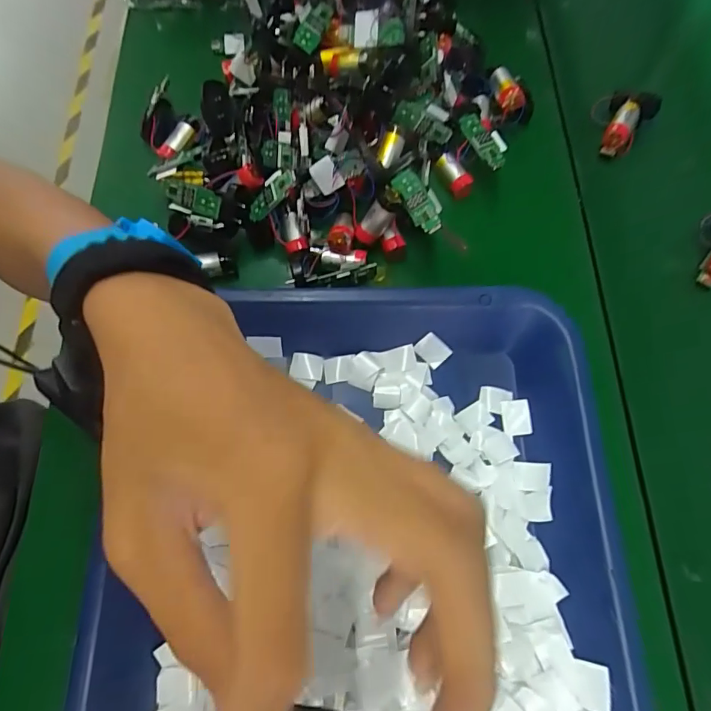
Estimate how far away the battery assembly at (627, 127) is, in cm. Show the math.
Edge pixels: (617, 92), (617, 157)
True size ≈ 4.8 cm
Size in pixels = 157 − 92 = 65 px
Focal length ≈ 470 px
Distance = focal length × true size / size in pixels = 470 × 4.8 / 65 = 34.7 cm
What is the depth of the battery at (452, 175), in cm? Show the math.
Edge pixels: (438, 158), (469, 193)
True size ≈ 3.2 cm
Size in pixels = √((469 − 438)² + (193 − 158)²) = 47 px
Distance = focal length × true size / size in pixels = 470 × 3.2 / 47 = 32.0 cm
